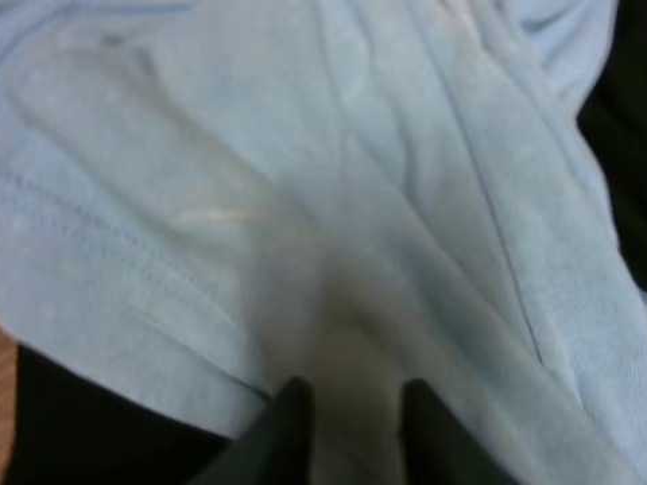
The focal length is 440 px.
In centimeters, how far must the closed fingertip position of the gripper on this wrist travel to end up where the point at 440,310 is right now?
4.1

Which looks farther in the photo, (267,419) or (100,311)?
(100,311)

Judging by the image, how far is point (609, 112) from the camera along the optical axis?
0.465 ft

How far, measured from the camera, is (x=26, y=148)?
0.431 feet

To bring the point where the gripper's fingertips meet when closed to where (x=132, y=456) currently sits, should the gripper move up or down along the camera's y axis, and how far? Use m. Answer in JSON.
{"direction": "down", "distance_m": 0.021}

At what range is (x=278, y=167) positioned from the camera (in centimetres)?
13.3

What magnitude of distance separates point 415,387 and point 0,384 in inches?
4.45

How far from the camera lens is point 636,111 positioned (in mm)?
141

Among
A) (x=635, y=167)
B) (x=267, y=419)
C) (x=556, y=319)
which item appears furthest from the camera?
(x=635, y=167)

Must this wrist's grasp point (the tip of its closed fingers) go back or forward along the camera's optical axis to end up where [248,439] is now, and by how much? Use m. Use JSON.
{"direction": "back", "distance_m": 0.029}

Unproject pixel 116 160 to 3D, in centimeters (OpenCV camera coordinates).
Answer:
(-5.9, -2.3, 12.8)

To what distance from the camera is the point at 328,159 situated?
0.134 m

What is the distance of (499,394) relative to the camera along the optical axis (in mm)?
116

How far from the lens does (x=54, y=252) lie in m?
0.126

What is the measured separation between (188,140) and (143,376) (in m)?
0.067

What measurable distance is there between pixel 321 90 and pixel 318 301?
6.6 centimetres

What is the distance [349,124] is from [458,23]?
2.01 inches

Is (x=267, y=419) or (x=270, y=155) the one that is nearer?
(x=267, y=419)

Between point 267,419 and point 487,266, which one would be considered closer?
point 267,419

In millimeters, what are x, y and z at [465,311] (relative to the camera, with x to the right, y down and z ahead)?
(40, 19, 120)

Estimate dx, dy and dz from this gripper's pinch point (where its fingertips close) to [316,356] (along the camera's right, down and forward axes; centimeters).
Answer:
(-0.9, -0.3, 2.7)

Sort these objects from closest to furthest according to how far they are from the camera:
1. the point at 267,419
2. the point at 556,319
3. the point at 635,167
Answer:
the point at 267,419, the point at 556,319, the point at 635,167

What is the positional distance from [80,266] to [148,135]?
4.1cm

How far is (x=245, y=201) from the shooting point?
130 mm

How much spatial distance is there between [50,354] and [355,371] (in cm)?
8.2

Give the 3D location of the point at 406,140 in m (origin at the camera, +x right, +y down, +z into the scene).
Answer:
(0.026, -0.032, 0.136)

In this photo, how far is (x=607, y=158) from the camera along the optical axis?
0.139 metres
